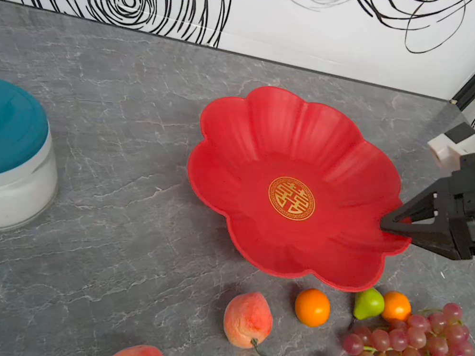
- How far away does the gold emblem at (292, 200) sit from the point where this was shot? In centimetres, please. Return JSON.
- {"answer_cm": 38}
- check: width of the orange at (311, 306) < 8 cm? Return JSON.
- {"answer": true}
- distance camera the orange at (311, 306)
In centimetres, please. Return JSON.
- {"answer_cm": 30}
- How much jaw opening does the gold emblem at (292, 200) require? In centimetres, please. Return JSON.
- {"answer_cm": 6}
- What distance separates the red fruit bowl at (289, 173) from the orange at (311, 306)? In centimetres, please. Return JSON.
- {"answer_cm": 17}
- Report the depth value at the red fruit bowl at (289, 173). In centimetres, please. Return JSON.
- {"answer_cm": 41}
